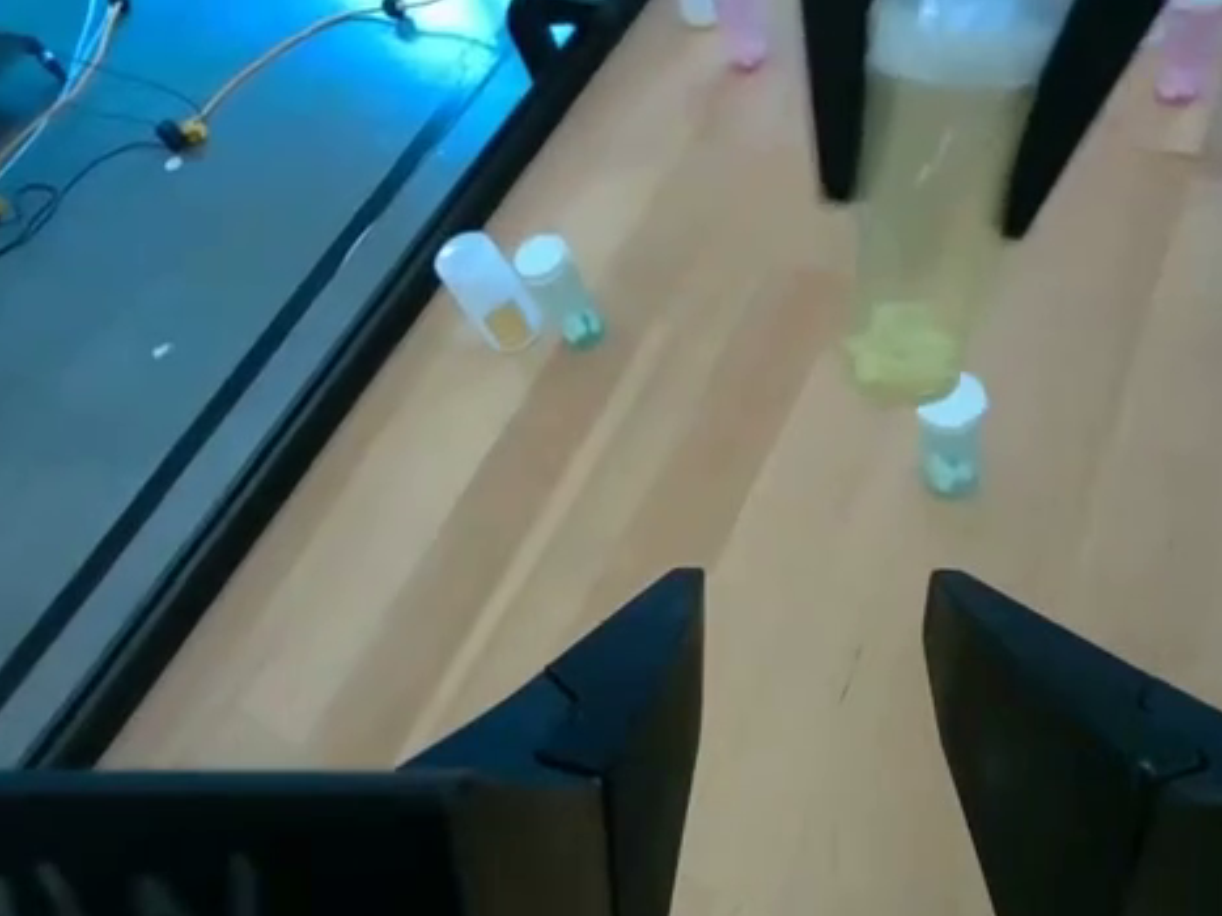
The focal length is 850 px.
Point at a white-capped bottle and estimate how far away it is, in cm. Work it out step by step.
Position in the image: (477, 273)
Endpoints: (453, 240), (525, 346)
Size in the image = √((525 − 453)² + (346 − 240)²) = 128 px
Physical size ≈ 6.7 cm
Distance = focal length × physical size / size in the image = 850 × 6.7 / 128 = 44.5 cm
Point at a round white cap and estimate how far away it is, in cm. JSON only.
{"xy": [540, 257], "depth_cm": 41.1}
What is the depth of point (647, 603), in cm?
9.4
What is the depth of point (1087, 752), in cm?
6.7
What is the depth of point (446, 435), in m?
0.452
